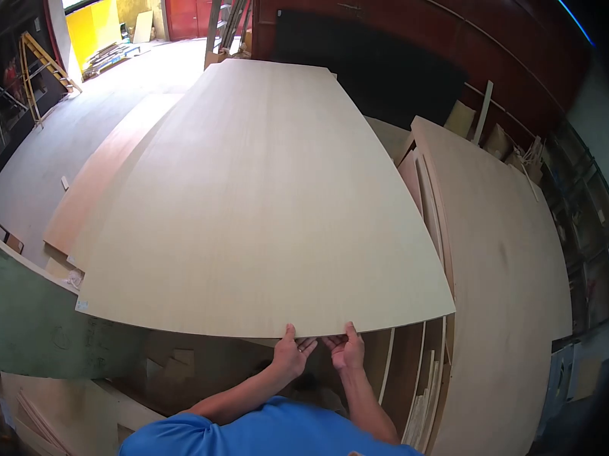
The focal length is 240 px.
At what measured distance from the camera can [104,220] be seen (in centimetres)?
68.5

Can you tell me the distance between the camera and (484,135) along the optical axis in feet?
7.986

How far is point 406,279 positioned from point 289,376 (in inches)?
16.92

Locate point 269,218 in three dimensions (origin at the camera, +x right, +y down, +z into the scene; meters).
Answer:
(-0.106, -0.030, 0.715)

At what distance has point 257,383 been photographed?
390 mm

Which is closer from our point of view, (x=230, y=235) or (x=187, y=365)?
(x=230, y=235)

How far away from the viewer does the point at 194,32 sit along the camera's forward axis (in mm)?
4939

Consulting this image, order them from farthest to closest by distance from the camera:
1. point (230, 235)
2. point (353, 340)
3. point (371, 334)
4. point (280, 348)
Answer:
1. point (371, 334)
2. point (230, 235)
3. point (353, 340)
4. point (280, 348)

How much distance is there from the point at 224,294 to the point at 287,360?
239 mm

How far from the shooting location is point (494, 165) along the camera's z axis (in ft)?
4.731

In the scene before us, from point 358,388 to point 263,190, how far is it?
65.8cm

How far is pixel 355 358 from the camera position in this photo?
472 mm

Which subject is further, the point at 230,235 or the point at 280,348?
the point at 230,235

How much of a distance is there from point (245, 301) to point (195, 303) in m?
0.132

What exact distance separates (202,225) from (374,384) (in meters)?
0.835

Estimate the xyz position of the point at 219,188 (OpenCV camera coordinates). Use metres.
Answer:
(-0.294, -0.137, 0.769)

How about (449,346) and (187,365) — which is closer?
(449,346)

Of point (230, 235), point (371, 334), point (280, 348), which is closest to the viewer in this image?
point (280, 348)

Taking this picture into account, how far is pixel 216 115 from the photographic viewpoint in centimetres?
110.1

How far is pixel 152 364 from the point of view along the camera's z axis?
42.46 inches

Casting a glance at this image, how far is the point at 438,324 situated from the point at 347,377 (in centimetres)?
51.7

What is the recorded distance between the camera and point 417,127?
4.709 ft

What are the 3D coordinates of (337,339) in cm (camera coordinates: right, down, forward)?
(9.1, 28.9, 55.7)
